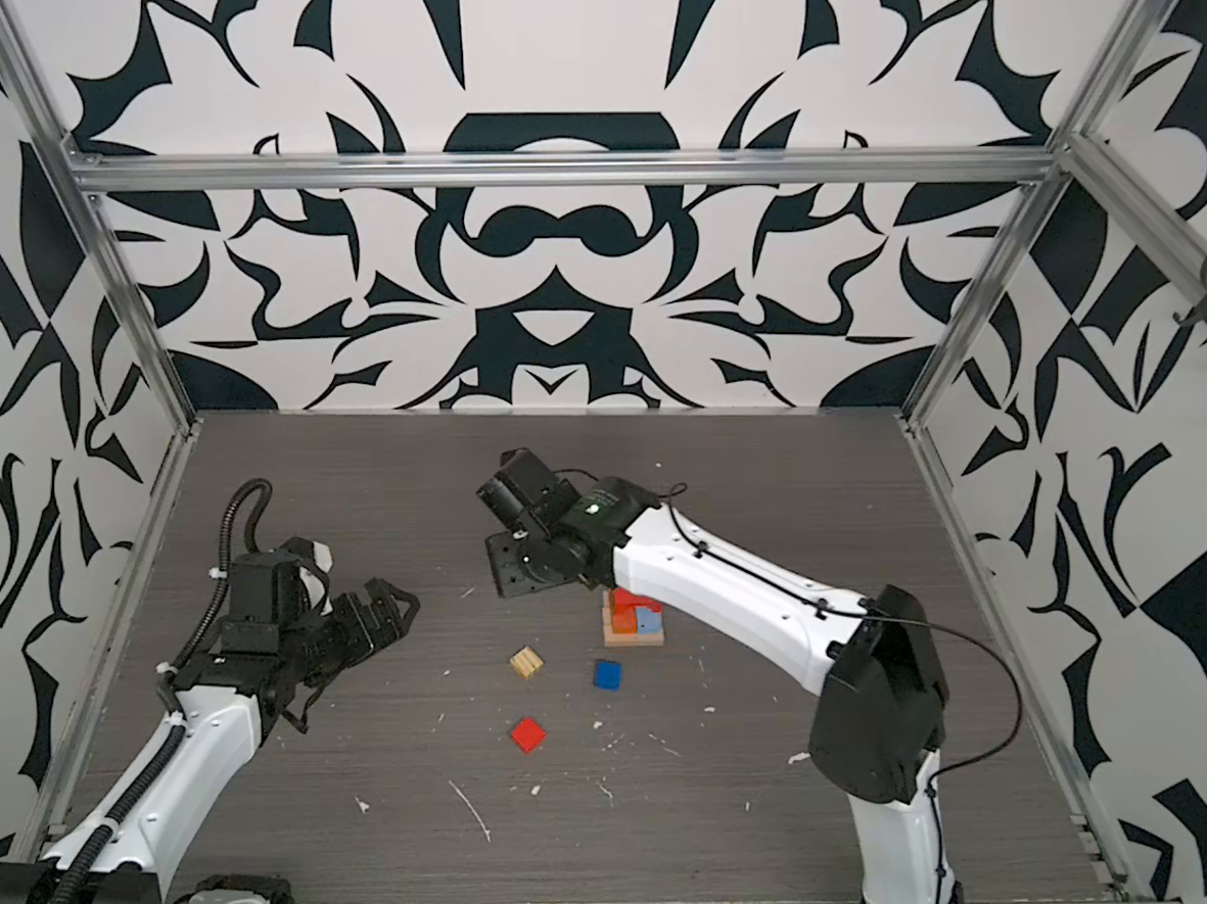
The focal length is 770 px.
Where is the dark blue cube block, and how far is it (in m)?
(611, 675), 0.949 m
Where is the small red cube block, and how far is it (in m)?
(527, 734), 0.896 m
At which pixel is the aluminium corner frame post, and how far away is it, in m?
(157, 349), 1.167 m
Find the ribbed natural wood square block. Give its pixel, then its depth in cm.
(525, 661), 94.7 cm
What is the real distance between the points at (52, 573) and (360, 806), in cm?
47.4
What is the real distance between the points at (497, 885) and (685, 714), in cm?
28.9
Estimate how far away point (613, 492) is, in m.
0.636
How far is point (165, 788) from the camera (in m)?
0.495
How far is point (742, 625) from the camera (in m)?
0.556
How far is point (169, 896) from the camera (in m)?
0.476
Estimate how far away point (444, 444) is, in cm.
126.5
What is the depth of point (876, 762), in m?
0.506
